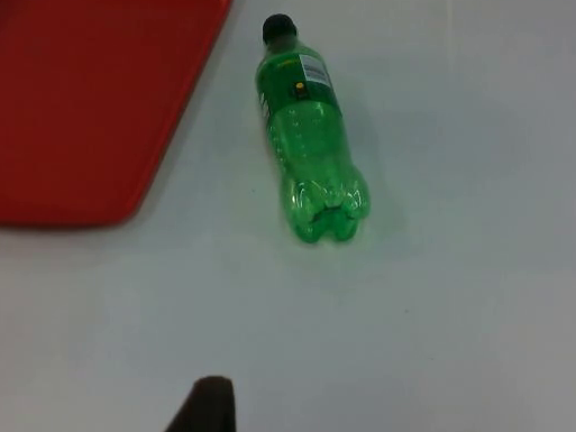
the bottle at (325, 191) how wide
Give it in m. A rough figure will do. The width across the bottle at (325, 191) works out to 0.06 meters.
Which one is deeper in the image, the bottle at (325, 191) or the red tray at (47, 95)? Between the red tray at (47, 95) and the bottle at (325, 191), the more distant from the lens is the red tray.
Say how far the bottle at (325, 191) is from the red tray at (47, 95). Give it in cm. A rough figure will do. A straight line from the bottle at (325, 191) to the red tray at (47, 95) would be 29 centimeters long.
